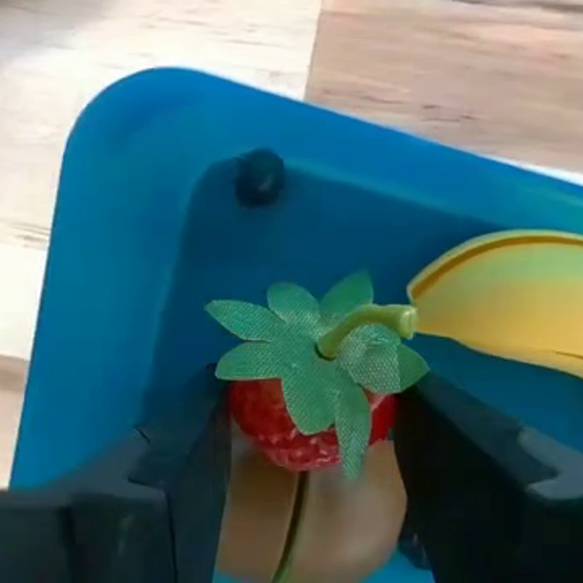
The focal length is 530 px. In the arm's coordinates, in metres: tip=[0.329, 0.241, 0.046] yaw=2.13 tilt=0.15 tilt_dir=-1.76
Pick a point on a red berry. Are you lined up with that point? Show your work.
Red berry: at (302, 452)
Spot straight below the gripper: (319, 380)
Gap right in the picture ≈ -0.003 m
Gap up in the picture ≈ -0.006 m
Picture right, in the arm's axes = (cos(yaw), sin(yaw)) = (cos(2.13), sin(2.13)) = (-0.531, 0.848)
Picture up, in the arm's axes = (-sin(yaw), cos(yaw)) = (-0.848, -0.531)
Move = gap right * picture right + gap up * picture up = -0.003 * (-0.531, 0.848) + (-0.006) * (-0.848, -0.531) = (0.007, 0.001) m
New position = tip + move = (0.329, 0.241) + (0.007, 0.001) = (0.336, 0.242) m
Distance to move = sqrt(0.007^2 + 0.001^2) = 0.007 m
Lined up (within 0.02 m)? 0.007 < 0.02, so yes
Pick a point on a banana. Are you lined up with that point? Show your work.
Banana: at (551, 298)
Spot straight below the gripper: (319, 380)
Gap right in the picture ≈ 0.053 m
Gap up in the picture ≈ 0.013 m
Picture right, in the arm's axes = (cos(yaw), sin(yaw)) = (cos(2.13), sin(2.13)) = (-0.531, 0.848)
Picture up, in the arm's axes = (-sin(yaw), cos(yaw)) = (-0.848, -0.531)
Move = gap right * picture right + gap up * picture up = 0.053 * (-0.531, 0.848) + 0.013 * (-0.848, -0.531) = (-0.039, 0.038) m
New position = tip + move = (0.329, 0.241) + (-0.039, 0.038) = (0.290, 0.279) m
Distance to move = sqrt((-0.039)^2 + 0.038^2) = 0.054 m
Lined up (within 0.02 m)? 0.054 >= 0.02, so no
